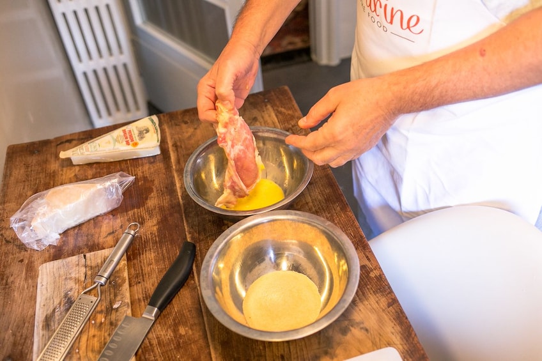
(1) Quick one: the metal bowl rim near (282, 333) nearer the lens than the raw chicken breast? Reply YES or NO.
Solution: YES
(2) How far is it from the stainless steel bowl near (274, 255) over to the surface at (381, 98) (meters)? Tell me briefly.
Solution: Somewhere around 0.289m.
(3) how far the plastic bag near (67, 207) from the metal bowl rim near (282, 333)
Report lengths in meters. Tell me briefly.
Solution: 0.442m or so.
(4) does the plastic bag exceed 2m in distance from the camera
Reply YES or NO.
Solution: NO
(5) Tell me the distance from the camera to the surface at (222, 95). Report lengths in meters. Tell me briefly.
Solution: Estimated at 1.092m.
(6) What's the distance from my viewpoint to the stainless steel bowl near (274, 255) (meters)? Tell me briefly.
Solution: Depth: 1.025m.
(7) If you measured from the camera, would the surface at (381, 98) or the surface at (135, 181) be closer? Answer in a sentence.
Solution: That's the surface at (381, 98).
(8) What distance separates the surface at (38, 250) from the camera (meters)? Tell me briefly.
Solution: Somewhere near 1.069m.
